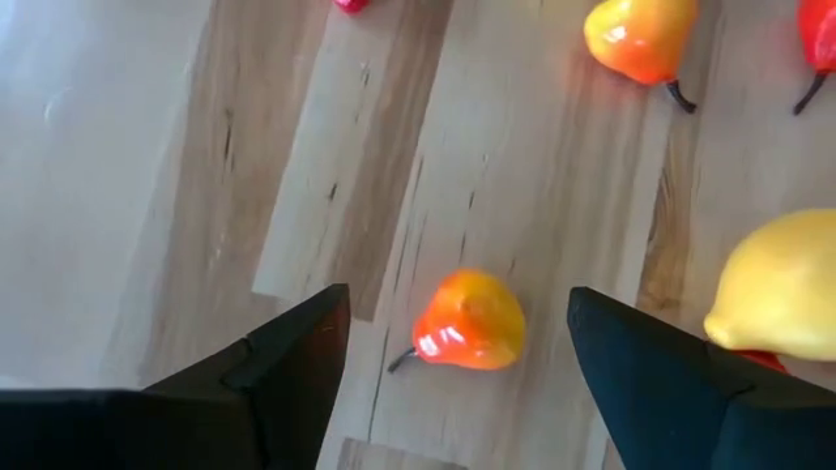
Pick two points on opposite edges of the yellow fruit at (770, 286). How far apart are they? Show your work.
True size ≈ 3.9 cm
Edge pixels: (770, 222), (770, 351)
Size in pixels = 351 - 222 = 129 px
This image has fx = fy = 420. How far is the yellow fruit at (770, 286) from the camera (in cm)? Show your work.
Depth = focal length * true size / size in pixels = 420 * 3.9 / 129 = 12.7 cm
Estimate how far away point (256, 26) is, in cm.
15.6
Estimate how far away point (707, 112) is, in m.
0.154
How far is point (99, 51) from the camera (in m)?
0.155
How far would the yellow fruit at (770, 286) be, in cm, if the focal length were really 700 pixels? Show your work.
Depth = focal length * true size / size in pixels = 700 * 3.9 / 129 = 21.2 cm
